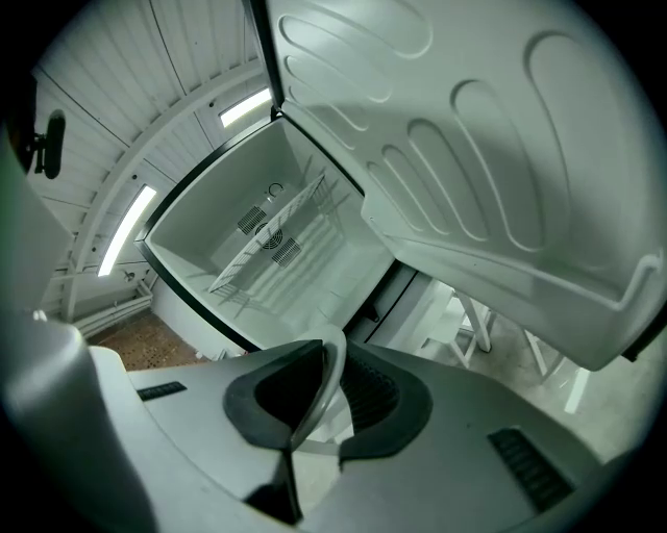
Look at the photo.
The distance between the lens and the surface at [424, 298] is 0.296 m.
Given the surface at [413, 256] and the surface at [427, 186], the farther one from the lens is the surface at [413, 256].
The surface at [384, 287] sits 0.363 m from the camera.
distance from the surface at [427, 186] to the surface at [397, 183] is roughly 0.056 m
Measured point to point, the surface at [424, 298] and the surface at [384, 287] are 0.097 m apart.
